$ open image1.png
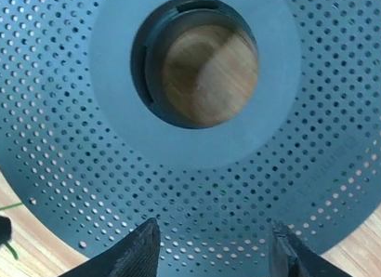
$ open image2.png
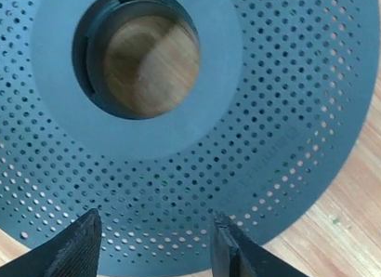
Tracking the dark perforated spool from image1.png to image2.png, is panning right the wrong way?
yes
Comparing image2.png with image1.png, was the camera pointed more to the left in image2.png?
no
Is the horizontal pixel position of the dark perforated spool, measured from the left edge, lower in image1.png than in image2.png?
no
